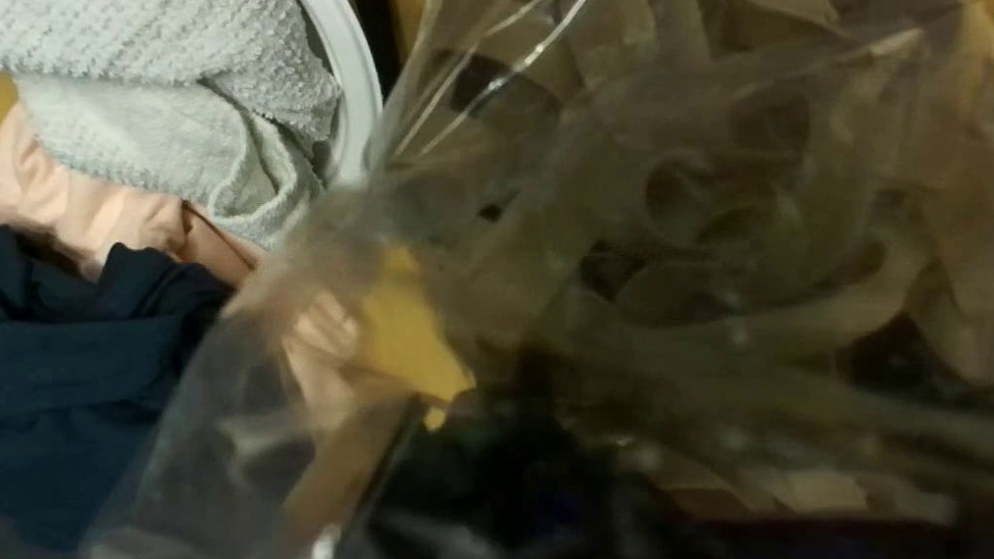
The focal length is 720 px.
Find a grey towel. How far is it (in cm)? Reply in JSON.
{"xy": [138, 21], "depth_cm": 23.3}
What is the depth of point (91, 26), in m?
0.235
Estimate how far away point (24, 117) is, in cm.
30.1
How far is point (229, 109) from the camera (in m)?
0.260
